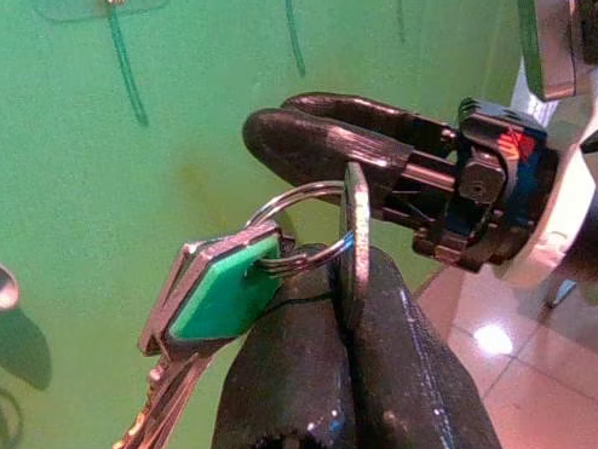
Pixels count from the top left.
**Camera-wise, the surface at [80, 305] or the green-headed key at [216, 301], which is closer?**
the green-headed key at [216, 301]

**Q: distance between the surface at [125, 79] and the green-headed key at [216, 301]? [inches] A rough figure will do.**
6 in

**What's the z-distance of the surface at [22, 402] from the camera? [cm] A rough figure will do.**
20 cm

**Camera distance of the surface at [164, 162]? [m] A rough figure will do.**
0.22 m

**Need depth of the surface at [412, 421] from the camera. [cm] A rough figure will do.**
6 cm

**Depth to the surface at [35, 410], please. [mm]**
211 mm

